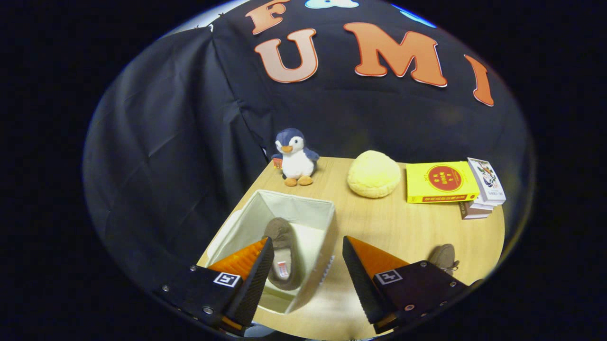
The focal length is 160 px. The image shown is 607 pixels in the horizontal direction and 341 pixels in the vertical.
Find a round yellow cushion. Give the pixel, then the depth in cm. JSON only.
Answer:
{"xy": [373, 173], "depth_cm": 43.0}

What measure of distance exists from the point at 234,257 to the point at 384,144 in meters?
0.70

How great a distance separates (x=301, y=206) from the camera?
0.35 meters

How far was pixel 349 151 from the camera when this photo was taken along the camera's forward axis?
2.457ft

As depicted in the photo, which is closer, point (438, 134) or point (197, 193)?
point (438, 134)

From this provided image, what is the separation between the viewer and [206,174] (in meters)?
0.80

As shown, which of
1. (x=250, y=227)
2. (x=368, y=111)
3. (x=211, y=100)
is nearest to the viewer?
(x=250, y=227)

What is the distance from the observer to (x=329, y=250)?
1.070ft

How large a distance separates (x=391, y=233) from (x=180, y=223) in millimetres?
1027

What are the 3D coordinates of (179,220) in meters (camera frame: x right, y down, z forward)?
(-0.747, 0.291, 0.628)

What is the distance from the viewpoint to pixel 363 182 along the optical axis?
0.44 metres

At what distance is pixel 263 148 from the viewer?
101.7 centimetres

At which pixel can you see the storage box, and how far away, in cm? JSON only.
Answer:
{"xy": [303, 209], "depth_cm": 35.0}

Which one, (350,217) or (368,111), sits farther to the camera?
(368,111)

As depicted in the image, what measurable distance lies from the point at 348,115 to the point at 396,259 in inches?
25.72

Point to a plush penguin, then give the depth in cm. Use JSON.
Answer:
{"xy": [294, 158], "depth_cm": 55.6}

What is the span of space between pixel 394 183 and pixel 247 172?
3.013 feet

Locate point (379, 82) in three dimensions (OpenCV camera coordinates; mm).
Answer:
(264, -408, 434)

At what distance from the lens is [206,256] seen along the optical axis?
393mm

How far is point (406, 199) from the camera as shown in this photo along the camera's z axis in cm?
44.1
